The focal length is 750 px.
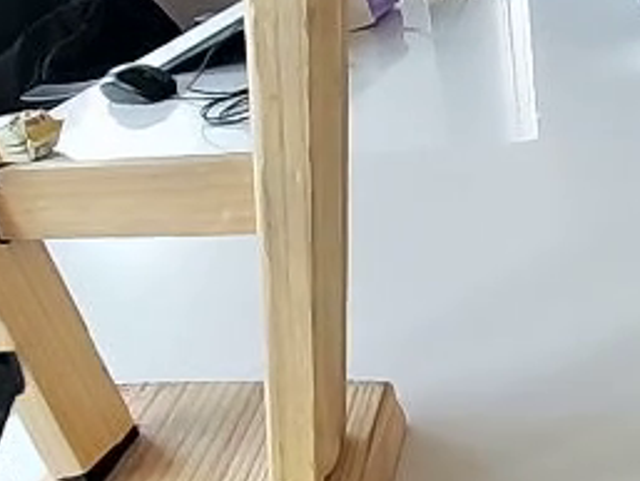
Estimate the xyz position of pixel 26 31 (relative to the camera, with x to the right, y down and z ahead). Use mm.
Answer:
(-604, -426, 1703)

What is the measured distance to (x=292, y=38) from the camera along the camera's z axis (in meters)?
0.19

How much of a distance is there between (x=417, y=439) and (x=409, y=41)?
2.239 ft

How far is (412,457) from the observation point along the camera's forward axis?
0.945 ft

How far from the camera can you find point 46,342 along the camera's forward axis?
260mm

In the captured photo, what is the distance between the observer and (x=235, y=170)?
221mm

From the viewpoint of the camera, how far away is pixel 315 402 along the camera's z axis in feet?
0.73

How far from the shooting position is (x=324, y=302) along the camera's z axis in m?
0.22

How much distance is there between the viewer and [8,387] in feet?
0.31

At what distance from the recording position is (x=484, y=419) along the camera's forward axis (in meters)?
0.30

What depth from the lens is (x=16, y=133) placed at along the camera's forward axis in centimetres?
77.2

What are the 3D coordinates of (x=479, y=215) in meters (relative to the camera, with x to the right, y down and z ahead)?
(0.099, -0.015, 0.465)

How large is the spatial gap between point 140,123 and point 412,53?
29.8cm

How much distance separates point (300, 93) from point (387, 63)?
2.182 ft

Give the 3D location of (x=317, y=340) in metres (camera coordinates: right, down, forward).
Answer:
(-0.001, 0.029, 0.218)
